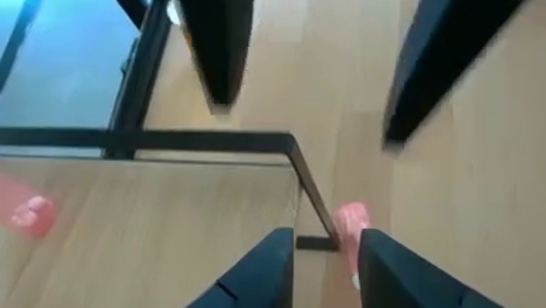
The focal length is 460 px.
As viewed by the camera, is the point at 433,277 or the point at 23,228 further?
the point at 23,228

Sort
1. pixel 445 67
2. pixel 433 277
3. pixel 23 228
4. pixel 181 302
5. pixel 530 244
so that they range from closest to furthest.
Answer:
pixel 433 277 < pixel 445 67 < pixel 181 302 < pixel 23 228 < pixel 530 244

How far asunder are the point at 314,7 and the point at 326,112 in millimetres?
132

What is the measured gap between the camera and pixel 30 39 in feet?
6.395

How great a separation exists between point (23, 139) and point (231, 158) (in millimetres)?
113

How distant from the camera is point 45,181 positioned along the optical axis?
0.902 ft

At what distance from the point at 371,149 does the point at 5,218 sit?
0.903ft

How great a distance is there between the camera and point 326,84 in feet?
1.443

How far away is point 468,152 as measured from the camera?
0.374 m

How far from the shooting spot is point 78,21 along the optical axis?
1.924m

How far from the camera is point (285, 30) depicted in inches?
19.04

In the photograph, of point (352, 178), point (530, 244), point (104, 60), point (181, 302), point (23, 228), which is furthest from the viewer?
point (104, 60)

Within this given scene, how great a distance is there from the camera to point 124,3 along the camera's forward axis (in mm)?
552

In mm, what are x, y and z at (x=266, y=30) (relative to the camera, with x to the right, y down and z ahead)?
(-7, -130, 490)

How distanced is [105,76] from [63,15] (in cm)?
46.1

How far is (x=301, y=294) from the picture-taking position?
35.4 cm

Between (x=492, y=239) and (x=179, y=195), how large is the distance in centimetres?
23.8

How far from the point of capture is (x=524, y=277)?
321 mm

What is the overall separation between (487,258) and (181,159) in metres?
0.236

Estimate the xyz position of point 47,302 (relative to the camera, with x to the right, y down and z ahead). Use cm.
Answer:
(-11.8, 7.8, 24.0)

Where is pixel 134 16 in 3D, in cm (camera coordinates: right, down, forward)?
(-16.7, -16.5, 56.3)

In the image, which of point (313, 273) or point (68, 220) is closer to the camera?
point (68, 220)

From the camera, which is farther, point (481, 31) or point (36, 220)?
point (36, 220)
